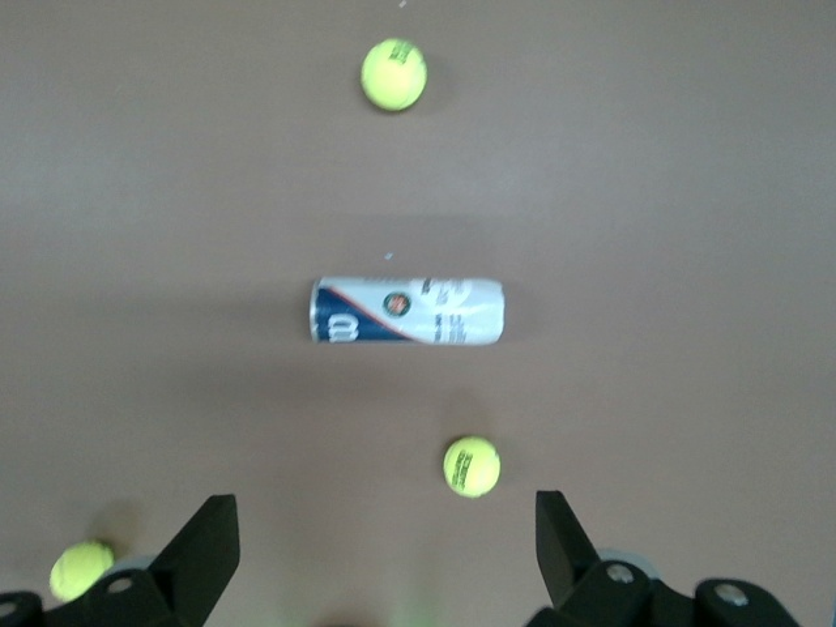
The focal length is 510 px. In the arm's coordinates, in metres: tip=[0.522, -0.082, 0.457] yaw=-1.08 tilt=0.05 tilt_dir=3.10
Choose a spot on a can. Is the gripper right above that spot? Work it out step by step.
Can: pixel (431, 310)
Going straight down, the gripper lands at: (416, 314)
Error right in the picture ≈ 0.017 m
Error up in the picture ≈ 0.004 m
Picture right, in the arm's axes = (cos(yaw), sin(yaw)) = (cos(-1.08), sin(-1.08)) = (0.471, -0.882)
Picture up, in the arm's axes = (-sin(yaw), cos(yaw)) = (0.882, 0.471)
Move = error right × picture right + error up × picture up = 0.017 × (0.471, -0.882) + 0.004 × (0.882, 0.471) = (0.012, -0.013) m
New position = tip + move = (0.522, -0.082) + (0.012, -0.013) = (0.534, -0.095) m
Length of the move = √(0.012² + (-0.013)²) = 0.018 m
Lined up (within 0.02 m)? 0.018 < 0.02, so yes
